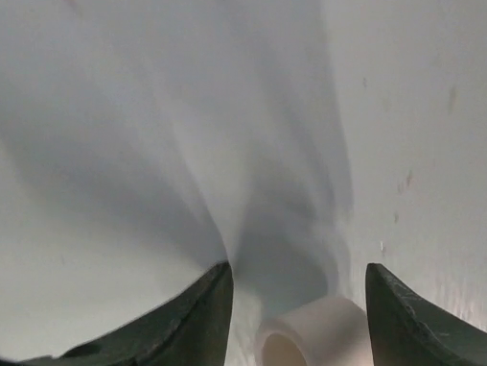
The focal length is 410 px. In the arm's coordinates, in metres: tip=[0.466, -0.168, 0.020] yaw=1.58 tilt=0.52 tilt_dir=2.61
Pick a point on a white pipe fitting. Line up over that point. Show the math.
White pipe fitting: at (312, 345)
Going straight down, the gripper lands at: (289, 258)
Error right in the image ≈ -0.002 m
Error up in the image ≈ -0.012 m
Image right, in the arm's axes = (cos(yaw), sin(yaw)) = (cos(1.58), sin(1.58)) = (-0.009, 1.000)
Image up, in the arm's axes = (-sin(yaw), cos(yaw)) = (-1.000, -0.009)
Move = error right * image right + error up * image up = -0.002 * (-0.009, 1.000) + (-0.012) * (-1.000, -0.009) = (0.012, -0.002) m
Target = tip + move = (0.466, -0.168) + (0.012, -0.002) = (0.478, -0.170) m
Length of the move = sqrt(0.012^2 + (-0.002)^2) = 0.012 m
Lined up before moving (within 0.02 m)? 0.012 < 0.02, so yes
